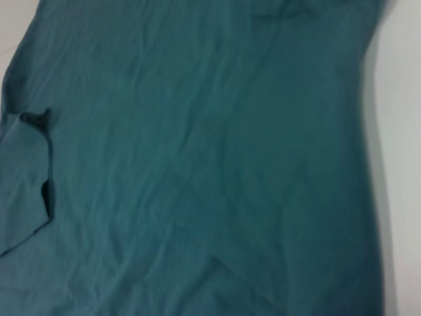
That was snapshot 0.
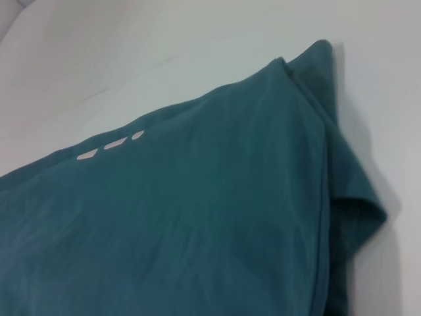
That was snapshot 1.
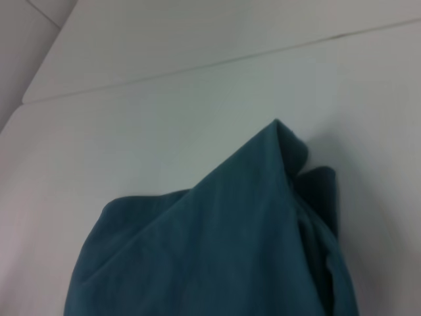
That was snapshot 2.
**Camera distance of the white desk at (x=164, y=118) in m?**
0.498

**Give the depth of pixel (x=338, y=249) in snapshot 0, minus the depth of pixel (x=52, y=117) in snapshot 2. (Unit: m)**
-0.495

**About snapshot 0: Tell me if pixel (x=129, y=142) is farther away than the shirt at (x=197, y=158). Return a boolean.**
true

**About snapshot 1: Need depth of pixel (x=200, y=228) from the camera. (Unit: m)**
0.294

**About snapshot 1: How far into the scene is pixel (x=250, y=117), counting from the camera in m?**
0.334

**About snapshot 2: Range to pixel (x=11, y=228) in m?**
0.596

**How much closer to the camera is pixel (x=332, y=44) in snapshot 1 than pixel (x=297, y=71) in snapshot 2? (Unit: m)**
0.058

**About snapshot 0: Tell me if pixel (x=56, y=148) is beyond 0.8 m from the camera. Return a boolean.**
false

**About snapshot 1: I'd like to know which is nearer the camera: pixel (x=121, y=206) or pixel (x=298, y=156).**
pixel (x=298, y=156)

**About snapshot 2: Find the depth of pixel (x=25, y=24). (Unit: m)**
0.910

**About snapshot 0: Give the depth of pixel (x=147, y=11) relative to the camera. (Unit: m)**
0.426

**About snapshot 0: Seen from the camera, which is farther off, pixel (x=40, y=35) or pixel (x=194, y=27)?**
pixel (x=40, y=35)

